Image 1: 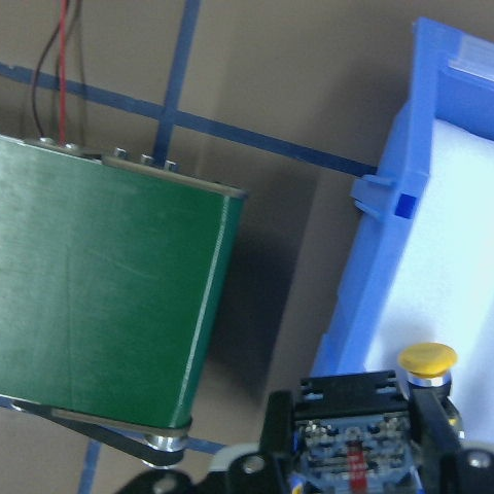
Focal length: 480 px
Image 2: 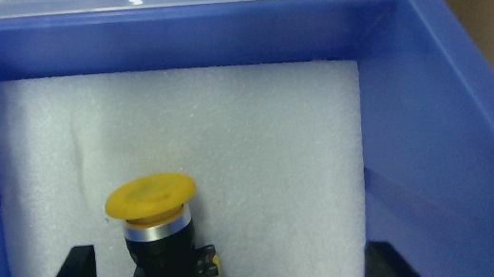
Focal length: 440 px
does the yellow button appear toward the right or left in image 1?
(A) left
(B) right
B
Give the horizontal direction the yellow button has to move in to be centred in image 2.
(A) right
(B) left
A
